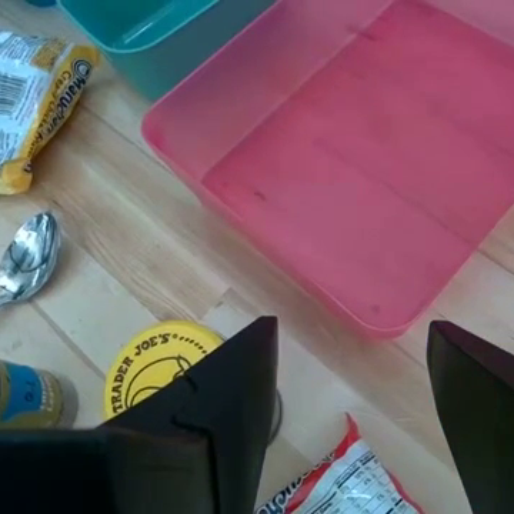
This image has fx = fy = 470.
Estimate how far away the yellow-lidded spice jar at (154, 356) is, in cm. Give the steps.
Physical span ≈ 4.0 cm
Opposite edges: (104, 394), (198, 324)
Span in the image = √((198 − 104)² + (394 − 324)²) = 117 px
Depth = focal length × physical span / span in the image = 470 × 4.0 / 117 = 16.1 cm
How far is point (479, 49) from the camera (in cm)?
34.0
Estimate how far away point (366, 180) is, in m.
0.306
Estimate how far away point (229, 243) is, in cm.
29.7
